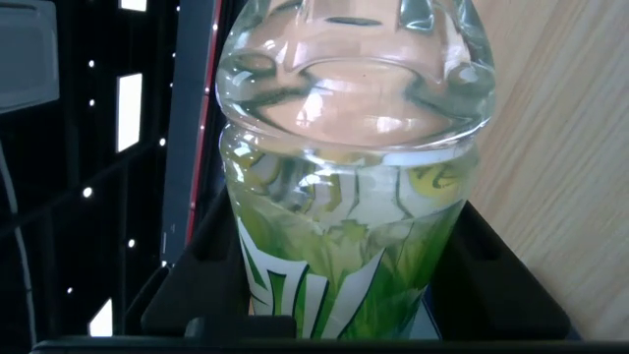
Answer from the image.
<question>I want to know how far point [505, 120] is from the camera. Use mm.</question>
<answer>221 millimetres</answer>
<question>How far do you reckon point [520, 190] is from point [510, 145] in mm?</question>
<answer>34 millimetres</answer>
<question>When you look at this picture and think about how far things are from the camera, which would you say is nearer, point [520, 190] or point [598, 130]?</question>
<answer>point [598, 130]</answer>
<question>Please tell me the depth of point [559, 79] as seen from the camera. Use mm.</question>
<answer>182 millimetres</answer>
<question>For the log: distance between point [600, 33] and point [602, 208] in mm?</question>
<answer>91 millimetres</answer>
